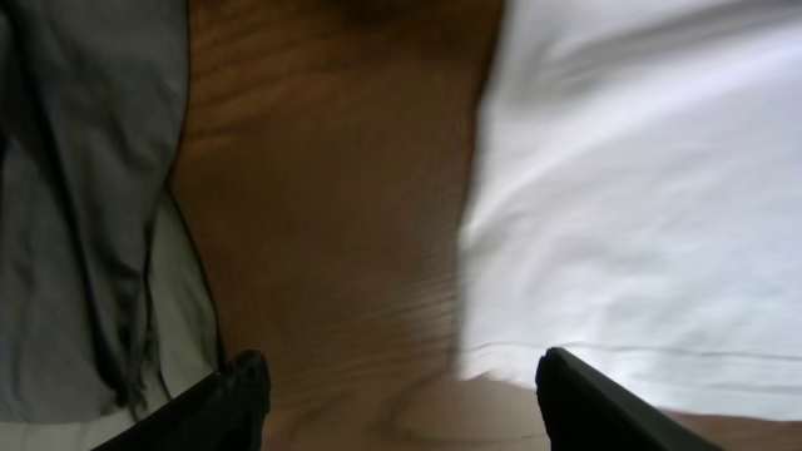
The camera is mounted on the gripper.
Centring the white fabric located at [630, 238] horizontally in the photo means moving it to the left.
direction to move the black garment located at [93, 51] to reach the white fabric located at [630, 238], left or right: right
For the white fabric located at [630, 238] versus the black garment located at [93, 51] in the camera frame, the vertical direction is down.
